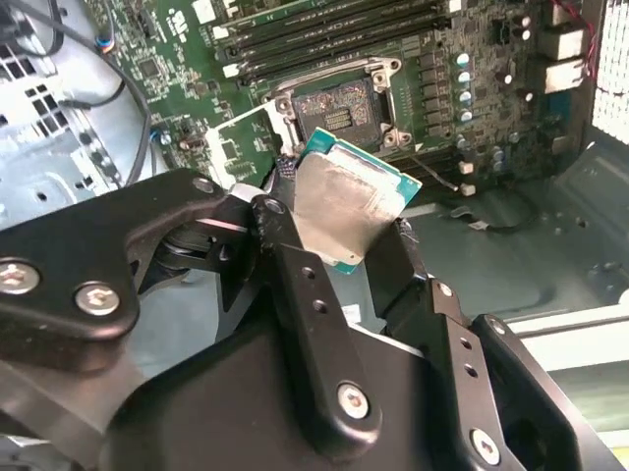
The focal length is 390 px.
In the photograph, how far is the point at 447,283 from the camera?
0.856 ft

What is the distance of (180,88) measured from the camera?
0.932 ft

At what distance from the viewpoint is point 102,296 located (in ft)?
0.201

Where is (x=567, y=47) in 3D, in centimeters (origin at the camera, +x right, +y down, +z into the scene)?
(15.8, -11.6, 23.9)

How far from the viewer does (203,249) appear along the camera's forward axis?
4.13 inches

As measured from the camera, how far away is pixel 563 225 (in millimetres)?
262

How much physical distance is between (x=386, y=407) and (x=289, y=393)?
20mm

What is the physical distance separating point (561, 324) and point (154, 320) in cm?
28.0

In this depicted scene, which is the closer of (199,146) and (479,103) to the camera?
(479,103)

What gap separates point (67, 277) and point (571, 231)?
28.4 cm

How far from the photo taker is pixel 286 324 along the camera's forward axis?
2.96 inches

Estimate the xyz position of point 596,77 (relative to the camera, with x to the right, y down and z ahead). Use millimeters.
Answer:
(177, -98, 241)

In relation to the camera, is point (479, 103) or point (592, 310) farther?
point (479, 103)

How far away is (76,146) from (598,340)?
1.053ft

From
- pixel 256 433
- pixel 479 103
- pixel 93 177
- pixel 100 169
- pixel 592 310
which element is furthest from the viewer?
pixel 100 169

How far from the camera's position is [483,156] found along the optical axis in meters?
0.309

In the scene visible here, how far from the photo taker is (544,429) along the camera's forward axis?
8.7 centimetres

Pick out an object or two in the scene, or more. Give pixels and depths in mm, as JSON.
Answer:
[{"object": "cpu cover", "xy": [239, 146], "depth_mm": 308}]
